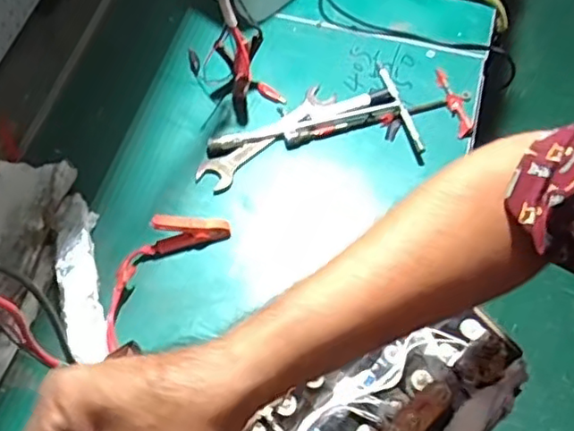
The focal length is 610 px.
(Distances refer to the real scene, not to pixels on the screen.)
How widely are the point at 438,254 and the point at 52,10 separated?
2.927ft

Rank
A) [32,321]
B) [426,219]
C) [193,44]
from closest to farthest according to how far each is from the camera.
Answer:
[426,219], [32,321], [193,44]

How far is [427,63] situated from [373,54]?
0.272 ft

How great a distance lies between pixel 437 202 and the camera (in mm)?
359

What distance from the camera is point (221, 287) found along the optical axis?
766 millimetres

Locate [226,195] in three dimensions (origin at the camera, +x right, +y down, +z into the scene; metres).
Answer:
(-0.081, -0.027, 0.827)

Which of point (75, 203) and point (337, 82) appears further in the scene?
point (337, 82)

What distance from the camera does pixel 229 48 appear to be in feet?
2.712

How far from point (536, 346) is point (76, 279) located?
120.1 centimetres

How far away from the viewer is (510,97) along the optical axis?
1895mm

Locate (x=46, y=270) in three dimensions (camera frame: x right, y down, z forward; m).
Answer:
(-0.291, 0.066, 0.742)

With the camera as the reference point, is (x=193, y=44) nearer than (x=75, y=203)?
No

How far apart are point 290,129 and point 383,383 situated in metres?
0.450

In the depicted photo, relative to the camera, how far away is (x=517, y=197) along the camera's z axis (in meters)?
0.355

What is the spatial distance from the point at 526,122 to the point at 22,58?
1456 mm

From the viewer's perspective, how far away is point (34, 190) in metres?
0.779

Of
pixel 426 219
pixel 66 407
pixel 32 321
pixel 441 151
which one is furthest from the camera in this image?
pixel 441 151

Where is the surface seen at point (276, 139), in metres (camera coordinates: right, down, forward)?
(-0.014, -0.104, 0.848)

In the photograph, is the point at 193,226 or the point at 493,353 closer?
the point at 493,353

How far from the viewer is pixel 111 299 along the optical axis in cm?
72.4

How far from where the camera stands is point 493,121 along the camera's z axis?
1.826 metres

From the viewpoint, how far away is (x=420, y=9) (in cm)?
100.2

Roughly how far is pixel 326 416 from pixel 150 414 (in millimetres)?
220
